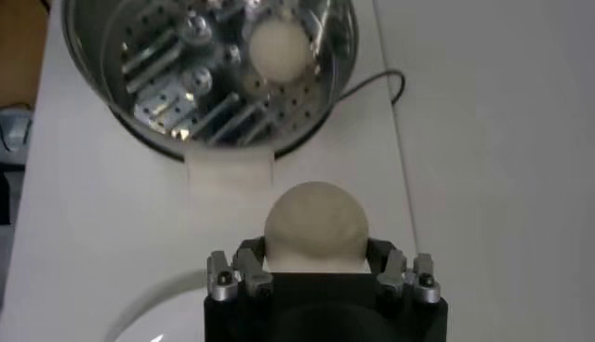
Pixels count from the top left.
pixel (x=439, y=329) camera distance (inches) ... 5.3
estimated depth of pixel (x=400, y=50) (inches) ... 24.9
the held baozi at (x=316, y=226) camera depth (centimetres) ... 22.6
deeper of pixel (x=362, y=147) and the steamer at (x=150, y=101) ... pixel (x=362, y=147)
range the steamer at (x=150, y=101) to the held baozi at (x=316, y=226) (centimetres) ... 25.0
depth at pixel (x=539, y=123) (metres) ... 0.652
